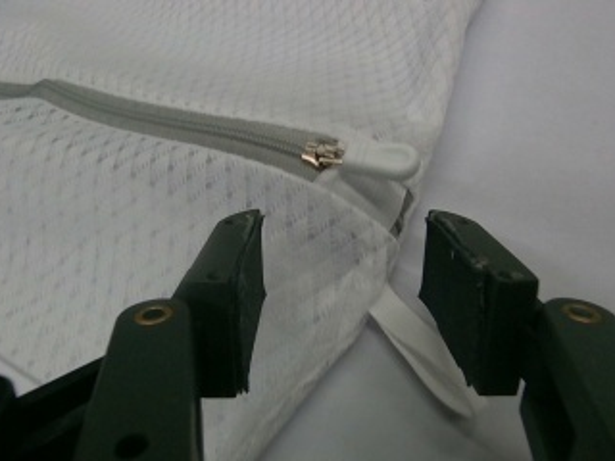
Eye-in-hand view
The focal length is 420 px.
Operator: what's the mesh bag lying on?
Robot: a plain pale sheet or cloth
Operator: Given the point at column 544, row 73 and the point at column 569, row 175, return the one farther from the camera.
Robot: The point at column 544, row 73.
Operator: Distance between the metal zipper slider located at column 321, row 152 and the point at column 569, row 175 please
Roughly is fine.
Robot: 8 cm.
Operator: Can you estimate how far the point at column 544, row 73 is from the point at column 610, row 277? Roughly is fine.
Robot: 8 cm.
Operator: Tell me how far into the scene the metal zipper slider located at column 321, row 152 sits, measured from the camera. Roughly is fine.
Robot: 13 cm.
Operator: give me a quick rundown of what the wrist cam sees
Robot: A white mesh bag with a grey zipper fills most of the left and top of the view, resting on a plain pale surface. Two dark gripper fingers are open around one corner of the bag, near the zipper pull. A small white fabric strip sticks out from that corner.
